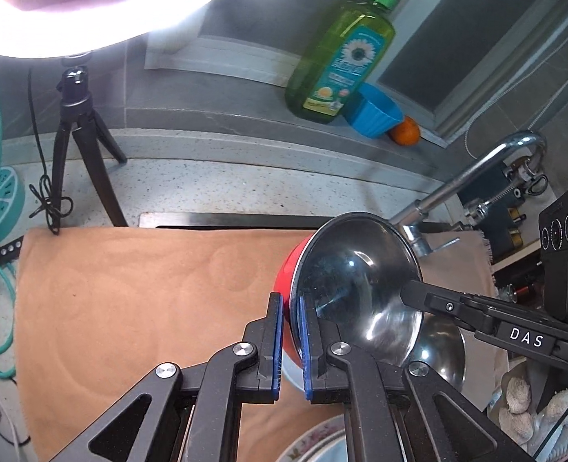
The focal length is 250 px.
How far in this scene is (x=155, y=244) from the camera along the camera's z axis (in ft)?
0.78

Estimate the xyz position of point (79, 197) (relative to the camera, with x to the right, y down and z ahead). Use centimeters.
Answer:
(-27.4, -4.6, 25.0)

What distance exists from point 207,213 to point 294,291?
0.770ft

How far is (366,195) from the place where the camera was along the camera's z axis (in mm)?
465

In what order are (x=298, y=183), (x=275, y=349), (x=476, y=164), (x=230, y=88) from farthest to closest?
(x=298, y=183)
(x=230, y=88)
(x=476, y=164)
(x=275, y=349)

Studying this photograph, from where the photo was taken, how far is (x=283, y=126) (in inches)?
13.59

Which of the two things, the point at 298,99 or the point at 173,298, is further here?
the point at 298,99

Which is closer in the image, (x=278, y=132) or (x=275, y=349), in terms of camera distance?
(x=275, y=349)

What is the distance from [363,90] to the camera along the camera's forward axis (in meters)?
0.40

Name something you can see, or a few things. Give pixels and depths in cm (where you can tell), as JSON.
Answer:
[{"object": "tripod", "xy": [76, 139]}, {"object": "green soap bottle", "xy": [341, 53], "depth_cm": 25.8}, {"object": "tan cloth", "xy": [154, 290], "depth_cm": 21.8}, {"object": "counter", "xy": [223, 184], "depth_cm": 35.2}, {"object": "blue cup", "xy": [374, 110], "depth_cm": 35.8}]

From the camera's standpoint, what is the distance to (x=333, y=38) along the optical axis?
0.810 ft

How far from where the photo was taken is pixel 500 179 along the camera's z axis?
47.0 cm

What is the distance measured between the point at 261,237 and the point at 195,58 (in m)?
0.30

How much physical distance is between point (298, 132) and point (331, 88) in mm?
86

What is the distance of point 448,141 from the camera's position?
1.889 feet

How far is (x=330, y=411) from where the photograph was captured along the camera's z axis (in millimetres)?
223

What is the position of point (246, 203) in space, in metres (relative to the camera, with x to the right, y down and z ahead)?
(-0.054, -0.039, 0.352)

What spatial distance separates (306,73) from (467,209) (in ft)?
1.31
